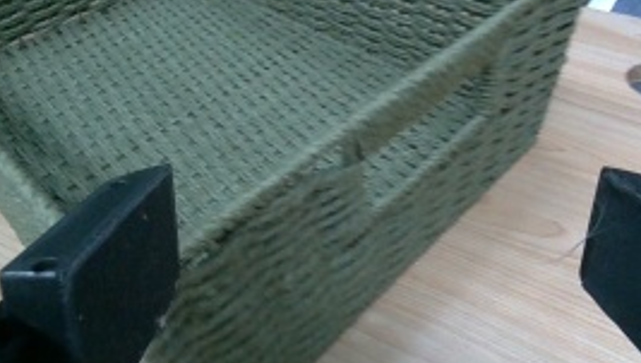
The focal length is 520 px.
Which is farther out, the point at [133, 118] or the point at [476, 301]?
The point at [133, 118], by depth.
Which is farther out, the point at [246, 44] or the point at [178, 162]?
The point at [246, 44], by depth.
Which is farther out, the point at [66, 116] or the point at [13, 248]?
The point at [66, 116], by depth.
